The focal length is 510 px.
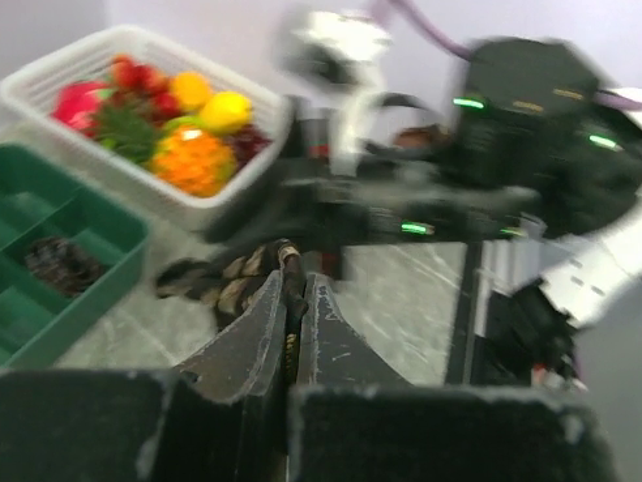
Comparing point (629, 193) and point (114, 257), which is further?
point (114, 257)

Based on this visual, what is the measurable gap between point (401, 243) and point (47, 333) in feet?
1.246

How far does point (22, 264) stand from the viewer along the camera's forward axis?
0.561 meters

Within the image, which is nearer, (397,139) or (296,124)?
(296,124)

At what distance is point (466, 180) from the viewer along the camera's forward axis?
27.3 cm

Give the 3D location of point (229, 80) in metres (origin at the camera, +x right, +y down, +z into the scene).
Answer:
(-0.142, -0.249, 0.784)

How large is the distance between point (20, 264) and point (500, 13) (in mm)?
666

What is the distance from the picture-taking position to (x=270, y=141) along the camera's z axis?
2.500ft

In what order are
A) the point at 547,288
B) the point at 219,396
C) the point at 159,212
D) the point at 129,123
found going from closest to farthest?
the point at 219,396 → the point at 547,288 → the point at 129,123 → the point at 159,212

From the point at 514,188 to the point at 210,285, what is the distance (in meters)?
0.189

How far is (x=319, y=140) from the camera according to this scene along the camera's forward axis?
286 mm

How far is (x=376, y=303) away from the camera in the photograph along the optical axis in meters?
0.703

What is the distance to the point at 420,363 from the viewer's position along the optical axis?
659 mm

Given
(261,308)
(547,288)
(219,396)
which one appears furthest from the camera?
(547,288)

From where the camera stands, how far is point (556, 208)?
30.3 centimetres

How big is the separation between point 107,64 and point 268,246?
0.645 m

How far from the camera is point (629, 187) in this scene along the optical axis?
0.295m

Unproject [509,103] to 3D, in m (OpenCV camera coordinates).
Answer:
(0.086, -0.062, 0.229)

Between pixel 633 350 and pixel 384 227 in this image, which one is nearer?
pixel 384 227

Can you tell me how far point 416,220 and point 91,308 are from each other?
41.6 centimetres

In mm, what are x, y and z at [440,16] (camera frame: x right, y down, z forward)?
(164, -309, 690)

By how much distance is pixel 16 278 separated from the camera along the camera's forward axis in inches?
22.05

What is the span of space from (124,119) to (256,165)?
17.1 centimetres
